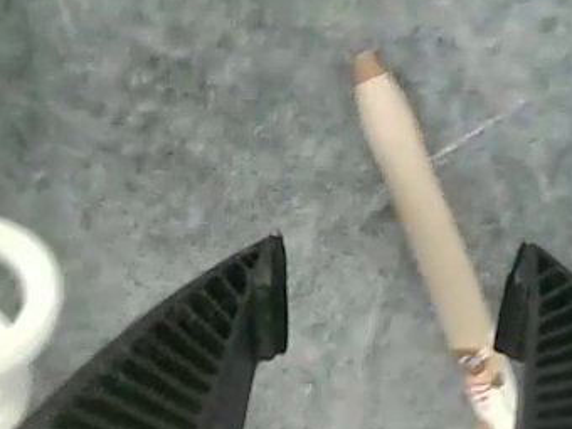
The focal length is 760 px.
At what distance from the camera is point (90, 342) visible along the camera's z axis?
0.175 meters

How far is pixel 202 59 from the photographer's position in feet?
0.540

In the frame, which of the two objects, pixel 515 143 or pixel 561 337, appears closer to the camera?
pixel 561 337

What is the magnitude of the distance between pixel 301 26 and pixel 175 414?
0.095m

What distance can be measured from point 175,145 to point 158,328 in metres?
0.066

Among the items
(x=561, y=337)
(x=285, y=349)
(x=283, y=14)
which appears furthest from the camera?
(x=283, y=14)

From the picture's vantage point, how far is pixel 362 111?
16.4 centimetres

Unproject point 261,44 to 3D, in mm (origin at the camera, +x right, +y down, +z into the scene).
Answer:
(-5, -37, 164)

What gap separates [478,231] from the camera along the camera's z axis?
0.564 feet

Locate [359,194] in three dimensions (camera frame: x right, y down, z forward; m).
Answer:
(0.016, -0.004, 0.170)

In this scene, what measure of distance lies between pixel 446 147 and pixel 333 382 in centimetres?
6.0

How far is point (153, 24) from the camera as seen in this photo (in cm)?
16.3

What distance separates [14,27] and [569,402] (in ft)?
0.429

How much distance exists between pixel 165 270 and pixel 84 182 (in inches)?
1.01

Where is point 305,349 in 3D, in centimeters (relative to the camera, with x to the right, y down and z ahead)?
(0.5, 3.0, 17.6)

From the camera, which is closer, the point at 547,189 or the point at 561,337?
the point at 561,337

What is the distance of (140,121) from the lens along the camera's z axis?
0.167 m

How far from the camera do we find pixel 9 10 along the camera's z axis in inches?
6.38

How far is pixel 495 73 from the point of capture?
0.166 meters

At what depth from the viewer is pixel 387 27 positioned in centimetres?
16.4

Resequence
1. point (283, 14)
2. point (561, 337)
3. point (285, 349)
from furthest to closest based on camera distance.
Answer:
point (283, 14), point (285, 349), point (561, 337)
